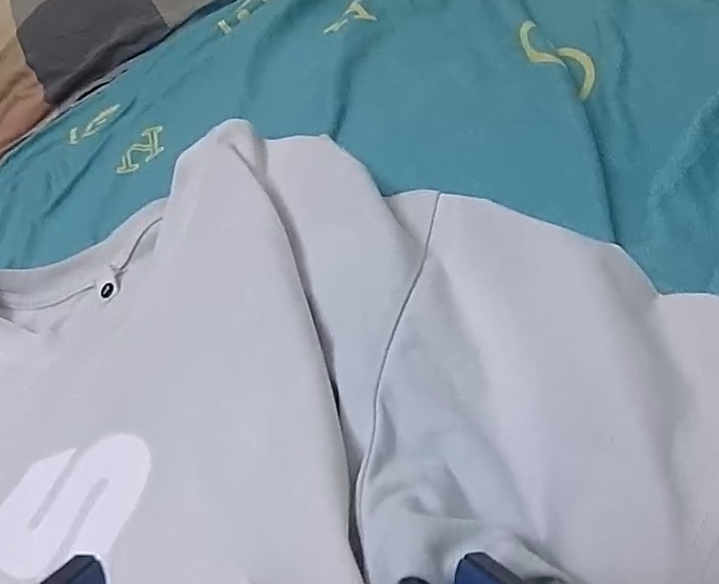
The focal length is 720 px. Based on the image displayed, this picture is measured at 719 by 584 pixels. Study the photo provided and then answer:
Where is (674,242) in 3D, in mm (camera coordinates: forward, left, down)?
(276, -129, -24)

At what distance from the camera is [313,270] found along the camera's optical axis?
295 mm

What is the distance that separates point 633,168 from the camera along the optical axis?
31.7cm

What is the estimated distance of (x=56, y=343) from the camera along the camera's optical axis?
1.358 ft

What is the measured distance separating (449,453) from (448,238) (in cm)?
10.6

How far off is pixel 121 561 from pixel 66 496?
0.062 meters

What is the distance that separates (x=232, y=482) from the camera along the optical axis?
9.66 inches

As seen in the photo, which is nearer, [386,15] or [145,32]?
[386,15]

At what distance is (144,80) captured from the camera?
681mm

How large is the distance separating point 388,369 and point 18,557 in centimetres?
19.3

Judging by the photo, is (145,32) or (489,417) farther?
(145,32)

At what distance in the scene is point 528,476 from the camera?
0.669 feet

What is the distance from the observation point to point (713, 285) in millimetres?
252

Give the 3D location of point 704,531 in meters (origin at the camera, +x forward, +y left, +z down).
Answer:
(0.167, -0.093, 0.059)

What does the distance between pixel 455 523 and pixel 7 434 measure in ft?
0.919

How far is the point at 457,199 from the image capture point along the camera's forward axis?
314mm
